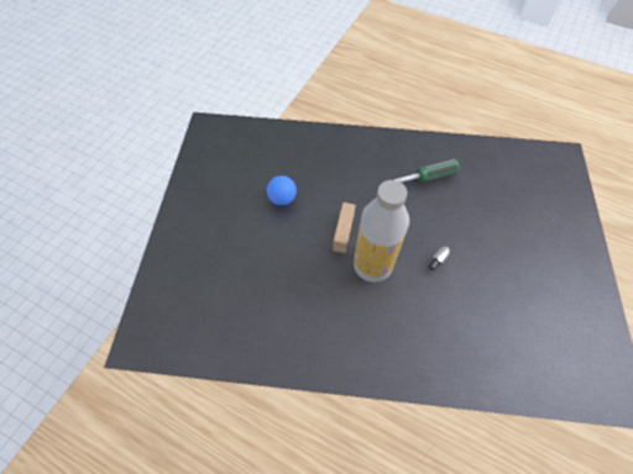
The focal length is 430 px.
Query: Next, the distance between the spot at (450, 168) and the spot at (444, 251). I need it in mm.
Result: 143
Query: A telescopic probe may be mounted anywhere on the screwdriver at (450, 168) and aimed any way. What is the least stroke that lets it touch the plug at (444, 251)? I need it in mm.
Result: 113
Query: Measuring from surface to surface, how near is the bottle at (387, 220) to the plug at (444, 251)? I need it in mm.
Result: 48
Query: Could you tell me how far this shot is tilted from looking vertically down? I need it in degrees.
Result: 29
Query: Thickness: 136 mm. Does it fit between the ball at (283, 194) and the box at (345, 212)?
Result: No
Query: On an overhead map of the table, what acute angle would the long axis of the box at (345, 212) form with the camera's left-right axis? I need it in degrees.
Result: 77
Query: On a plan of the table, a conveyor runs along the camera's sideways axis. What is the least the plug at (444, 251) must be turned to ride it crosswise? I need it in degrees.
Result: 41
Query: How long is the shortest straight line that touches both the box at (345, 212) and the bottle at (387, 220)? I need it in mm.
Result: 15
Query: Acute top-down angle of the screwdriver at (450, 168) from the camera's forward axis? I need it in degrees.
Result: 72
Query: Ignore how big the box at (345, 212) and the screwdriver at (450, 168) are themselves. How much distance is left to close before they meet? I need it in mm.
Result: 81
